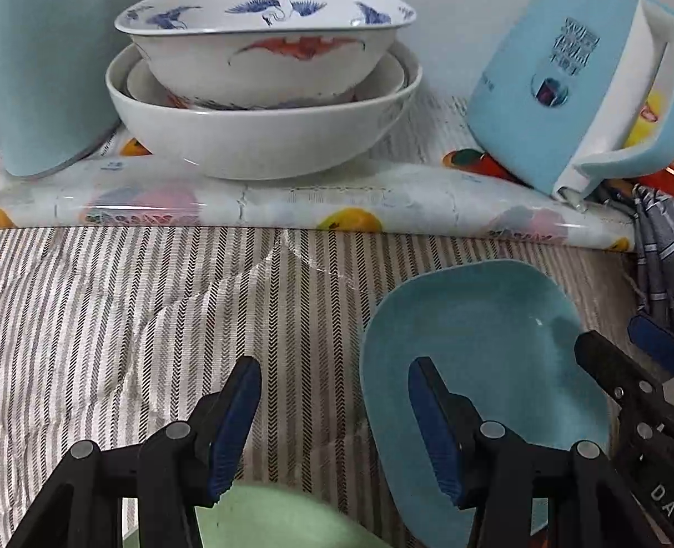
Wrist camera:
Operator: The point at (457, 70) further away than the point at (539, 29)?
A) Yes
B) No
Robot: A
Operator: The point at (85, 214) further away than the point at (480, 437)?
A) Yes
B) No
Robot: A
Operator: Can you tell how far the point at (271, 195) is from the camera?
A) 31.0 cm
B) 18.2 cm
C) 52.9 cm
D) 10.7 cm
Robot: B
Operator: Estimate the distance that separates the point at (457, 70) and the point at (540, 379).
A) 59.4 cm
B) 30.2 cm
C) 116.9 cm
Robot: B
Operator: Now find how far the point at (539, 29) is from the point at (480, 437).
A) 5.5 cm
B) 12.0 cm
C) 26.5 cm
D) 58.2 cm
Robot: C
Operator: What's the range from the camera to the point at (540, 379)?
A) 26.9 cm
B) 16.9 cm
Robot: B
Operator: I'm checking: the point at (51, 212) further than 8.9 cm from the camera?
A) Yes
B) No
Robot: A
